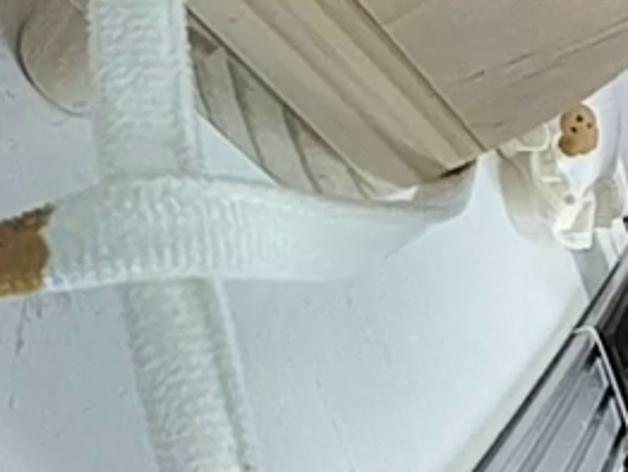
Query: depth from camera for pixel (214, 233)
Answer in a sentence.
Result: Looking through the camera, pixel (214, 233) is about 9 cm away.
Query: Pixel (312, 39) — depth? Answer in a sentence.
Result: The distance from the camera to pixel (312, 39) is 14 cm.
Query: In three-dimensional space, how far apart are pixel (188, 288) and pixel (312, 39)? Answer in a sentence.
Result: The straight-line distance between pixel (188, 288) and pixel (312, 39) is 7 cm.
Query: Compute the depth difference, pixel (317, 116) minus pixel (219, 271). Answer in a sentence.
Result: From the viewpoint, pixel (317, 116) is farther than pixel (219, 271) by approximately 7 cm.
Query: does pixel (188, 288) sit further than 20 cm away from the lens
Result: no
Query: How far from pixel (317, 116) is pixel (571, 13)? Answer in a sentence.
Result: The 3D distance between pixel (571, 13) and pixel (317, 116) comes to 5 cm.
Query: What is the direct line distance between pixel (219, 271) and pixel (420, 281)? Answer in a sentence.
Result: The direct distance between pixel (219, 271) and pixel (420, 281) works out to 30 cm.
